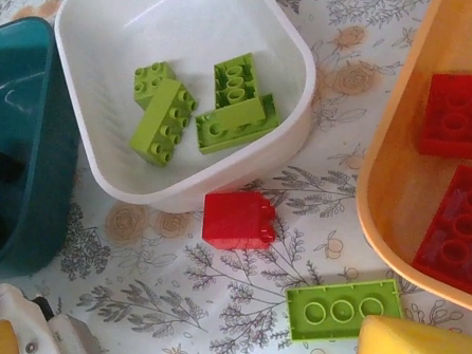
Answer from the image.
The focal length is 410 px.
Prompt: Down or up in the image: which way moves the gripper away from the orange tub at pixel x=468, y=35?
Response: down

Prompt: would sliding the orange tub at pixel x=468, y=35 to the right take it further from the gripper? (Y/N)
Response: Y.

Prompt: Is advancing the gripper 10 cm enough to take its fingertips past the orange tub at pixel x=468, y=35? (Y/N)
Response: N.

